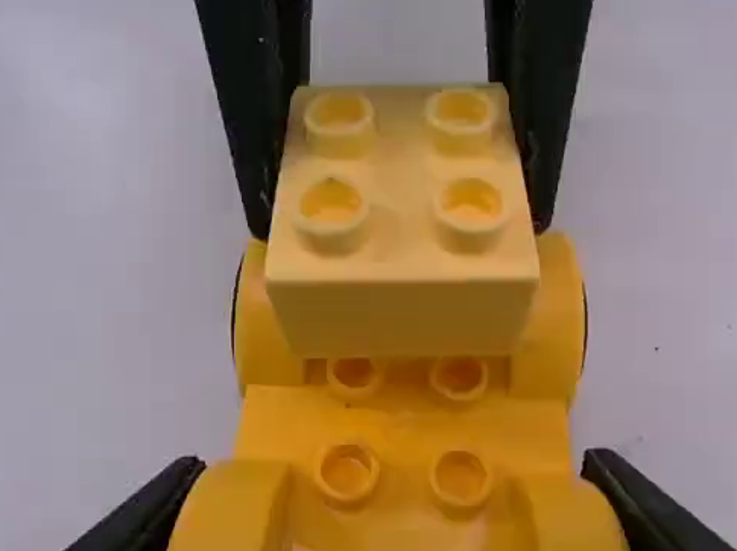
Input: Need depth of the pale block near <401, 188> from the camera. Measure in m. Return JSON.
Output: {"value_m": 0.077}
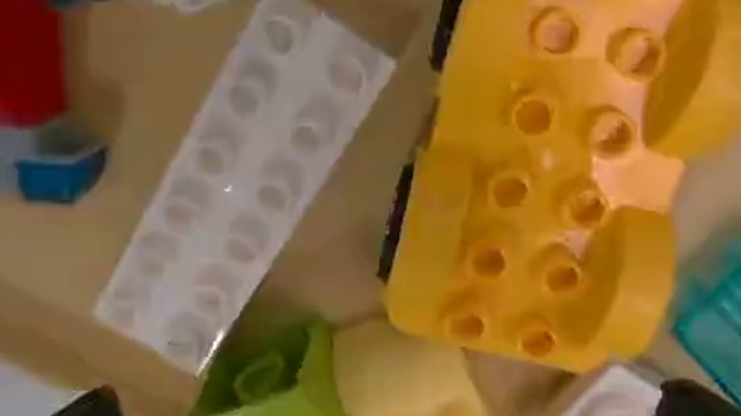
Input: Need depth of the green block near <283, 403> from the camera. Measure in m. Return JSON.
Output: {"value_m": 0.153}
